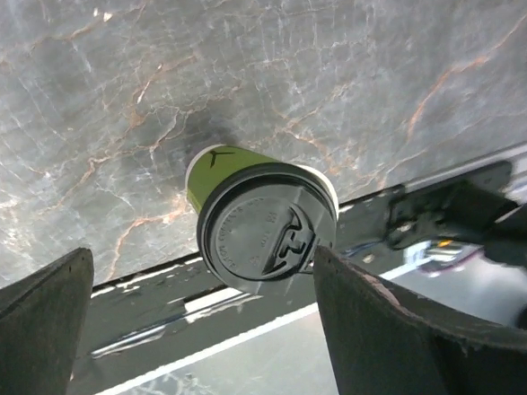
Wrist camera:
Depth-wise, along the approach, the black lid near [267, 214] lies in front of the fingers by 64 mm.
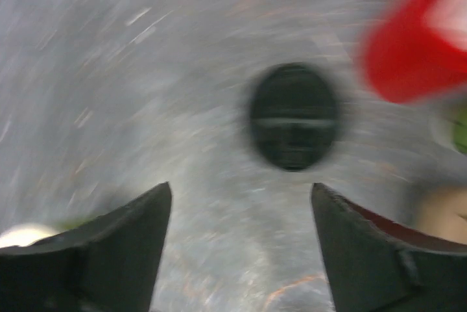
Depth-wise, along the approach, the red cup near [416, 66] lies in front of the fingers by 115 mm.
